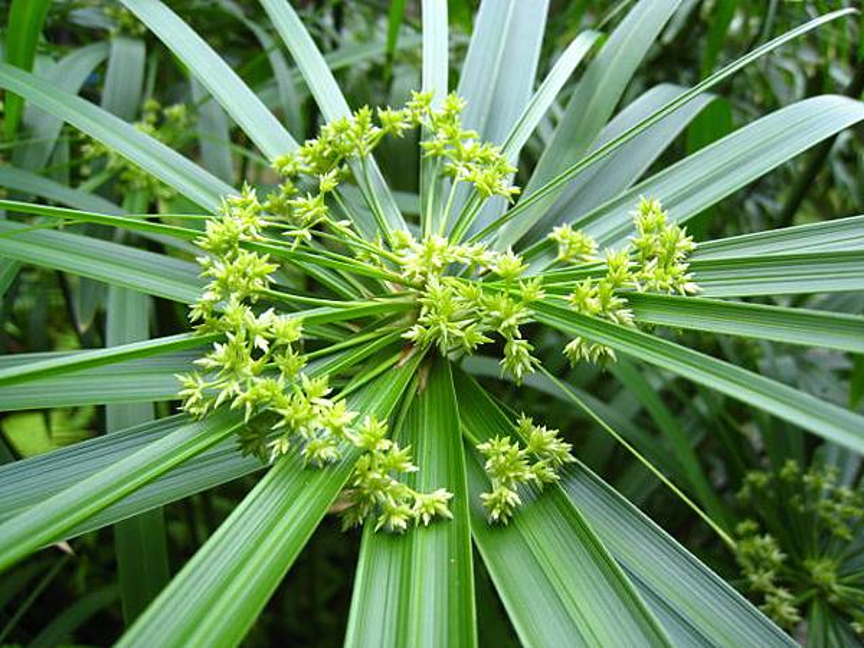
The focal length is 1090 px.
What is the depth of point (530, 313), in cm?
15.2
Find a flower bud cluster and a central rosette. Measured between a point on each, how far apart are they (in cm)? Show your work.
Flower bud cluster: at (282, 380), depth ≈ 14.7 cm
Central rosette: at (393, 301), depth ≈ 16.2 cm
Gap across the image ≈ 1.8 cm
Depth gap = 16.2 − 14.7 = 1.5 cm
Total distance = √(gap across the image² + depth gap²) = √(1.8² + 1.5²) = 2.3 cm
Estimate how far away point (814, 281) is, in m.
0.147
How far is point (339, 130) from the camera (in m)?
0.176
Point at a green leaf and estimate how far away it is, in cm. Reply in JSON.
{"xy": [648, 121], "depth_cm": 16.6}
